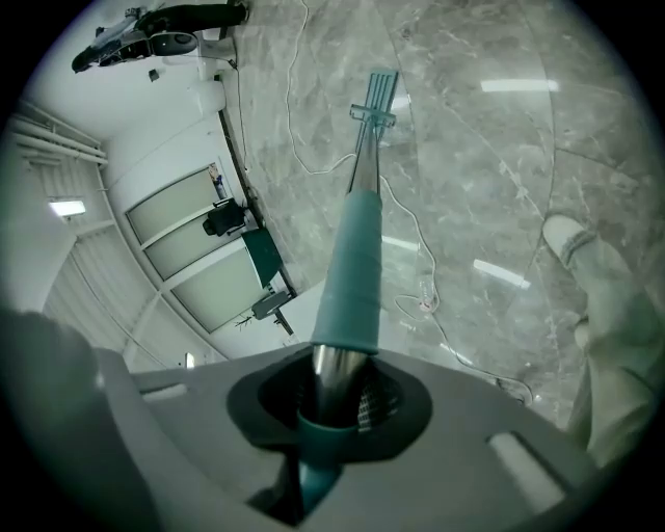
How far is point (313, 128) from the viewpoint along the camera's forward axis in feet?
2.288

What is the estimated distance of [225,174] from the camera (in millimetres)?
2429

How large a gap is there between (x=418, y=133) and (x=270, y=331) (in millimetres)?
4845

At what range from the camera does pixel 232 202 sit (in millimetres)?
2582

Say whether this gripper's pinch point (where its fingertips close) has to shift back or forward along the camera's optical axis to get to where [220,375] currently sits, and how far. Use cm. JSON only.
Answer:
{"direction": "back", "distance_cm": 5.5}

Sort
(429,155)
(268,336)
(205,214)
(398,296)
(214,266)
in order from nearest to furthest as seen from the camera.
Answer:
(429,155) < (398,296) < (205,214) < (214,266) < (268,336)

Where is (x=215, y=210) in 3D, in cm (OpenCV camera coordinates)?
(-227.9, -106.5, 252.3)

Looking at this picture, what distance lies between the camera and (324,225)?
1.144m

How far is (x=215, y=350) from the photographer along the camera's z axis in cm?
322.0

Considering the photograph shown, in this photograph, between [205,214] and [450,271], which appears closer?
[450,271]

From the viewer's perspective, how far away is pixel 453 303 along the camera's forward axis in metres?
0.575

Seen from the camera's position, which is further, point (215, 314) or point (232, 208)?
point (215, 314)

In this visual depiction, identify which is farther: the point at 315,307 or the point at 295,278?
the point at 295,278

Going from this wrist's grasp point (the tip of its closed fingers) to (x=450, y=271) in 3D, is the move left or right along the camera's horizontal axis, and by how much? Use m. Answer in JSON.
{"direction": "right", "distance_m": 0.463}

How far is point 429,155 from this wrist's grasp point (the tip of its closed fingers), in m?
0.582

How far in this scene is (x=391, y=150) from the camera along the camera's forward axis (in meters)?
0.481

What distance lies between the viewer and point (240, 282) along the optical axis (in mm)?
3405

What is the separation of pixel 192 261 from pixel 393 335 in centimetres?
386.8

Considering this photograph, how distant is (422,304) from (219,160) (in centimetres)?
376.1

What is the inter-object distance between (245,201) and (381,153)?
3.050 metres

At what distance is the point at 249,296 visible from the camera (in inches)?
142.90

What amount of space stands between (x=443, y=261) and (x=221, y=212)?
11.063ft

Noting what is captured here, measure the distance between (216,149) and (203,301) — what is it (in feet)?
10.771

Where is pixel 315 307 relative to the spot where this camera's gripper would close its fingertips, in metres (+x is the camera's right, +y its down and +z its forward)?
(-0.149, 0.301, 1.197)

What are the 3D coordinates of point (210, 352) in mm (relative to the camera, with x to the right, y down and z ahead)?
(-3115, 2209, 3059)

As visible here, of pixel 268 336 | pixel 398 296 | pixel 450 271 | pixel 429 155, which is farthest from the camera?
pixel 268 336

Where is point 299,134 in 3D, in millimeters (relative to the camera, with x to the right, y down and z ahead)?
(-214, -827, 810)
